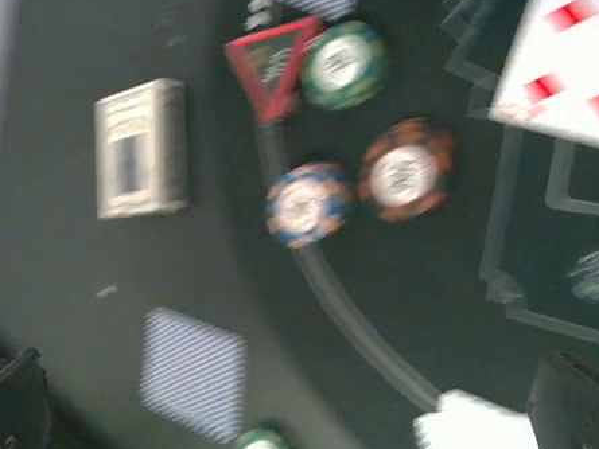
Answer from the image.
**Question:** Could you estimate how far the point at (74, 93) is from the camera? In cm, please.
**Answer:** 44.3 centimeters.

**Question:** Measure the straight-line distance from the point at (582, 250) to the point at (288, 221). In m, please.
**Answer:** I get 0.137 meters.

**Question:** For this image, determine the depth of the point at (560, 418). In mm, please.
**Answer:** Depth: 88 millimeters.

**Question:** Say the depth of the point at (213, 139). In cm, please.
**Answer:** Roughly 34.1 centimeters.

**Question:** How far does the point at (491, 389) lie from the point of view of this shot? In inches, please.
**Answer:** Depth: 9.4 inches.

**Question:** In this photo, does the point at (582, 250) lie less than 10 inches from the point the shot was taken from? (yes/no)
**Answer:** yes

